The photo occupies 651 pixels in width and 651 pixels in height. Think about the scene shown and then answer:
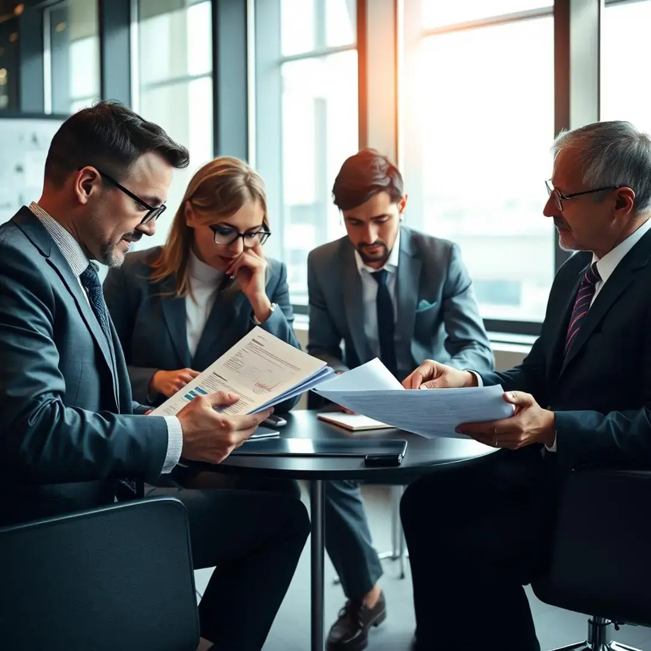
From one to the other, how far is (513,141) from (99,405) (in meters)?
3.14

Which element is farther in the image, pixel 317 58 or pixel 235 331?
pixel 317 58

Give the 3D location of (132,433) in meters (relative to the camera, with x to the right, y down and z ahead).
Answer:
(-0.37, 0.20, 1.55)

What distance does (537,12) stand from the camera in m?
4.04

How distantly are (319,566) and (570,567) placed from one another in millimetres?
666

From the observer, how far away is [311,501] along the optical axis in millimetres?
2123

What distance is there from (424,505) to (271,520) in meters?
0.41

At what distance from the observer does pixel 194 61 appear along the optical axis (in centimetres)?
601

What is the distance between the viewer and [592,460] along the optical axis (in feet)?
6.09

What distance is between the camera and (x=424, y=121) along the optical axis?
15.3 ft

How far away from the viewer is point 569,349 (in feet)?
6.75

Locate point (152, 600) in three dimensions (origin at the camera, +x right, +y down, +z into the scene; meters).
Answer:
(-0.32, 0.50, 1.49)

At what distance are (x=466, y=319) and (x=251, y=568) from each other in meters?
1.37

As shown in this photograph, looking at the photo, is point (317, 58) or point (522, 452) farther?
point (317, 58)

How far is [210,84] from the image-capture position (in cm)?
585

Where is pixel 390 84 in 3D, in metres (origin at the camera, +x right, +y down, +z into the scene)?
(0.36, -1.35, 4.57)

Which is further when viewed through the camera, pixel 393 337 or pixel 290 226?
pixel 290 226

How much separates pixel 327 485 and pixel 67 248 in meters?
1.53

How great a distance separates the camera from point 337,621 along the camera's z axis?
2803 millimetres

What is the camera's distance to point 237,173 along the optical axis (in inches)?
105

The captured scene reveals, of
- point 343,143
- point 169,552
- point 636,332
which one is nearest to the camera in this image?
point 169,552

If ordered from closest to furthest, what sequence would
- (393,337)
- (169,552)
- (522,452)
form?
1. (169,552)
2. (522,452)
3. (393,337)

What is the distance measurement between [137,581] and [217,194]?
145 cm
